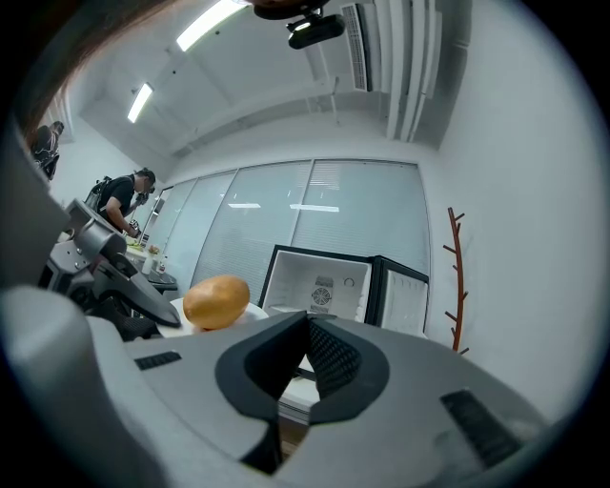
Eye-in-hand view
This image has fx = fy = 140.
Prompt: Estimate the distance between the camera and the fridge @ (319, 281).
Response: Close to 69 centimetres.

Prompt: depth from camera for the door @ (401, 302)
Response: Its depth is about 44 centimetres.

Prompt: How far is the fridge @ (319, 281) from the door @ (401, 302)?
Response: Straight line: 37 centimetres.

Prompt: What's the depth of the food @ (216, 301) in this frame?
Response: It's 14 centimetres away.

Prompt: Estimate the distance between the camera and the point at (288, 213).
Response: Roughly 126 centimetres.

